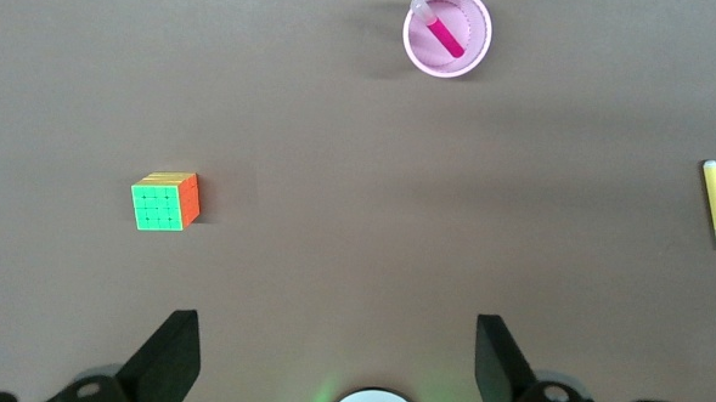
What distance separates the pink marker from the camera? About 459 millimetres
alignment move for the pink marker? Right: 63 millimetres, then up: 186 millimetres
